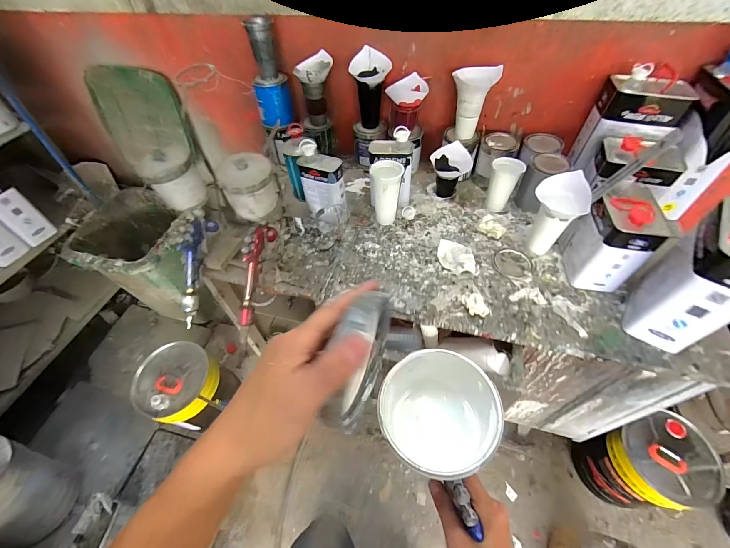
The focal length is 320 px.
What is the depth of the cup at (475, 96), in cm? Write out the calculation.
Endpoints: (470, 66), (470, 138)
True size ~ 19.7 cm
Size in pixels = 138 - 66 = 72 px
Depth = focal length * true size / size in pixels = 320 * 19.7 / 72 = 87.6 cm
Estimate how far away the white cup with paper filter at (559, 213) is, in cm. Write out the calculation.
Endpoints: (527, 248), (591, 188)
True size ~ 21.0 cm
Size in pixels = sqrt((591 - 527)**2 + (248 - 188)**2) = 88 px
Depth = focal length * true size / size in pixels = 320 * 21.0 / 88 = 76.4 cm
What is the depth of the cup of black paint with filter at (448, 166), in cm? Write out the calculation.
Endpoints: (451, 142), (451, 197)
True size ~ 15.9 cm
Size in pixels = 197 - 142 = 55 px
Depth = focal length * true size / size in pixels = 320 * 15.9 / 55 = 92.5 cm
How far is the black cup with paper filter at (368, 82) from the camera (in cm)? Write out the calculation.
Endpoints: (380, 51), (362, 128)
True size ~ 23.1 cm
Size in pixels = sqrt((380 - 362)**2 + (128 - 51)**2) = 79 px
Depth = focal length * true size / size in pixels = 320 * 23.1 / 79 = 93.6 cm
